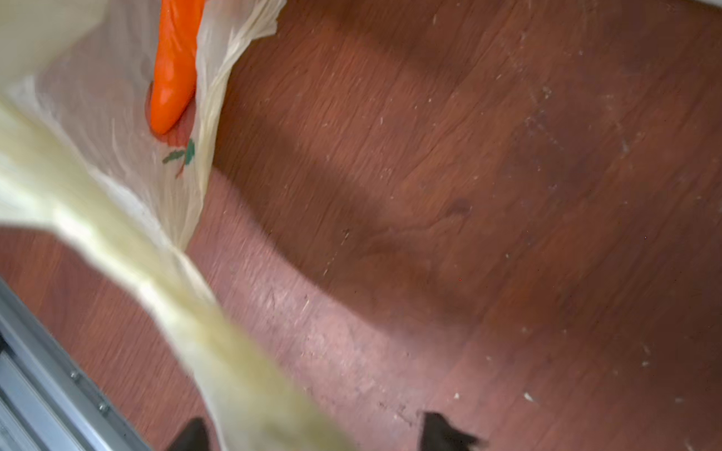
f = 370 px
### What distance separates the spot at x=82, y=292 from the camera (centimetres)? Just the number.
23.0

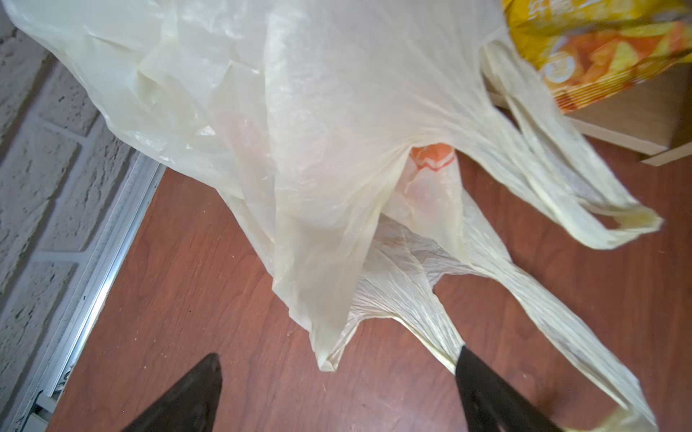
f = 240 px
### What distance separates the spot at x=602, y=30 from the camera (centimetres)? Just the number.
18.4

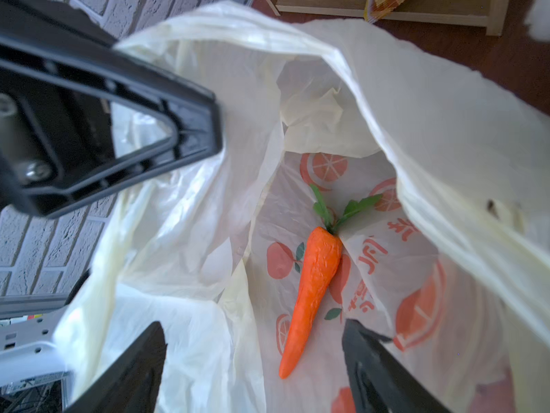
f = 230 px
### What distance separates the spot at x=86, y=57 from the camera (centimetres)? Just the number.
5.5

